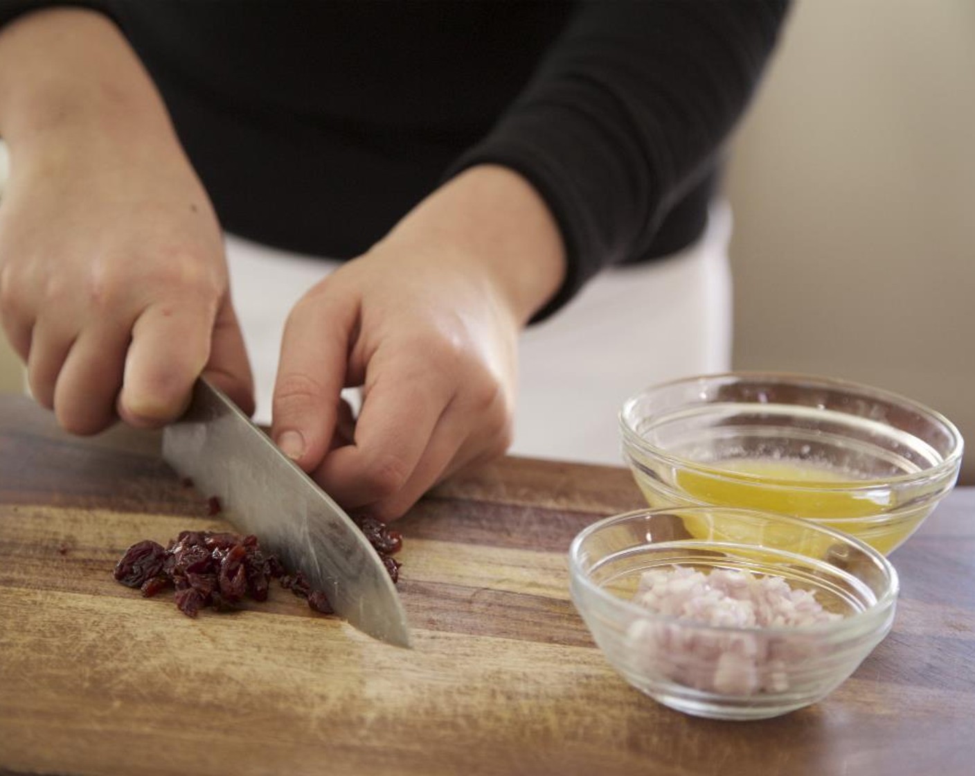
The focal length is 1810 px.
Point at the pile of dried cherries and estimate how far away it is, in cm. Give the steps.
Pixel: (230, 568)
Edge pixels: (115, 576), (396, 560)
Apparent size = √((396 - 115)² + (576 - 560)²) = 281 px
Actual size ≈ 9.1 cm
Distance from the camera = focal length · actual size / apparent size = 1810 · 9.1 / 281 = 58.6 cm
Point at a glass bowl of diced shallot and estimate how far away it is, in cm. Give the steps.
Pixel: (730, 606)
Edge pixels: (573, 589), (891, 623)
Apparent size = √((891 - 573)² + (623 - 589)²) = 320 px
Actual size ≈ 9.4 cm
Distance from the camera = focal length · actual size / apparent size = 1810 · 9.4 / 320 = 53.2 cm
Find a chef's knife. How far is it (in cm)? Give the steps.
Pixel: (284, 511)
Edge pixels: (186, 412), (408, 637)
Apparent size = √((408 - 186)² + (637 - 412)²) = 316 px
Actual size ≈ 10.5 cm
Distance from the camera = focal length · actual size / apparent size = 1810 · 10.5 / 316 = 60.1 cm
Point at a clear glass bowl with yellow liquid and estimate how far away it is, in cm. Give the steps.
Pixel: (792, 452)
Edge pixels: (622, 429), (955, 472)
Apparent size = √((955 - 622)² + (472 - 429)²) = 336 px
Actual size ≈ 12.3 cm
Distance from the camera = focal length · actual size / apparent size = 1810 · 12.3 / 336 = 66.3 cm
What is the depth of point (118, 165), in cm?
70.2
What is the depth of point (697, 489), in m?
0.604
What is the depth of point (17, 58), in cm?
73.4
